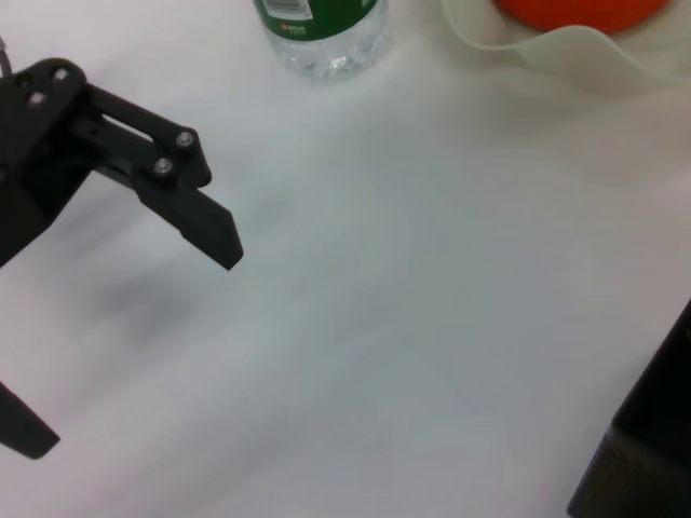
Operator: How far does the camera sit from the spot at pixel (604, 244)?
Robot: about 9.8 inches
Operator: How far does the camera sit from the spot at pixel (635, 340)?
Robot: about 9.1 inches
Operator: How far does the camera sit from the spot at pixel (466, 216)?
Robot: about 10.5 inches
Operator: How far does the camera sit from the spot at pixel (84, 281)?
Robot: about 11.5 inches
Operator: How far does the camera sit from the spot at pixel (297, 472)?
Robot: about 9.2 inches
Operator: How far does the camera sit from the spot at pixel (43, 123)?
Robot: about 7.1 inches
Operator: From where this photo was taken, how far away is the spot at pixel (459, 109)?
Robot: about 11.5 inches
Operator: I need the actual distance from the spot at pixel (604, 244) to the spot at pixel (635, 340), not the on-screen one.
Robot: about 1.5 inches
